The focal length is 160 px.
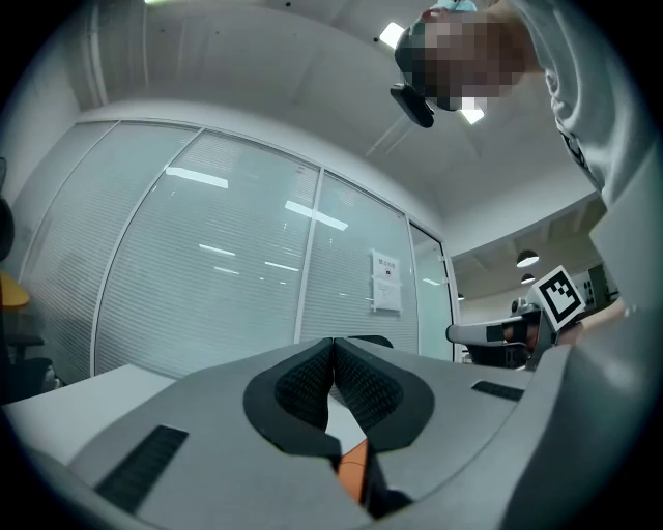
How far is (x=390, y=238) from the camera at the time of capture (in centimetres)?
152.6

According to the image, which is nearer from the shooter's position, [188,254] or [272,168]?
[188,254]

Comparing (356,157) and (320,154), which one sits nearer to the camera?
(320,154)

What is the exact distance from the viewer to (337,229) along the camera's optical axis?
121.7cm

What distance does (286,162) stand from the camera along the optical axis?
1.192 meters

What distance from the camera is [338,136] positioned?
1.738 metres

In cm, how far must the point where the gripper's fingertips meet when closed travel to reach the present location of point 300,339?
84.2

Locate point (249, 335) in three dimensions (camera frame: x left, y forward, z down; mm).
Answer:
(430, 713, 376)

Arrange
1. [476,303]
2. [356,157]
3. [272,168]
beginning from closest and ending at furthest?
[272,168], [356,157], [476,303]

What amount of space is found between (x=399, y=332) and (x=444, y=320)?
3.488 ft

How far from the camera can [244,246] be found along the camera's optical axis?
0.841 metres

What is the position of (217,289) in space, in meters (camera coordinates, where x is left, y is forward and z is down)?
(0.601, 0.705, 0.135)

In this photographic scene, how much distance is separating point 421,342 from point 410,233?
1.216m

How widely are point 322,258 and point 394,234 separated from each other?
93.0 centimetres

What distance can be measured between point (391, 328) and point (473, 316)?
291.66 inches

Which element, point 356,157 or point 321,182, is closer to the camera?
point 321,182

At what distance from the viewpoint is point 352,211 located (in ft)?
4.500

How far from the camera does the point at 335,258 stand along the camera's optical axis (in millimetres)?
1125

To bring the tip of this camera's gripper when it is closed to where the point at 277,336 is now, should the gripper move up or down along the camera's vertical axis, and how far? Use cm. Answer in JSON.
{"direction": "down", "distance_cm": 34.6}

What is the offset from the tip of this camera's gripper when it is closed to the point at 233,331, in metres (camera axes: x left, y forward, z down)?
(0.510, 0.573, 0.294)

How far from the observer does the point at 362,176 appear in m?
1.648

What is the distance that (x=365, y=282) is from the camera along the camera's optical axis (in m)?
1.194

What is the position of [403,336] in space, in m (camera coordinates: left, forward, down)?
(-0.623, 1.227, 0.644)

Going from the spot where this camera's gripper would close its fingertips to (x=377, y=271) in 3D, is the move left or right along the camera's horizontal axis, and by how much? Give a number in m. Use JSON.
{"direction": "right", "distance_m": 0.373}

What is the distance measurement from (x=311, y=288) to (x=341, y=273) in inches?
10.05

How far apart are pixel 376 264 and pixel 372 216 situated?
20.03 inches

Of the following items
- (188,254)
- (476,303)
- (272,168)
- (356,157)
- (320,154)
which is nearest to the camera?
(188,254)
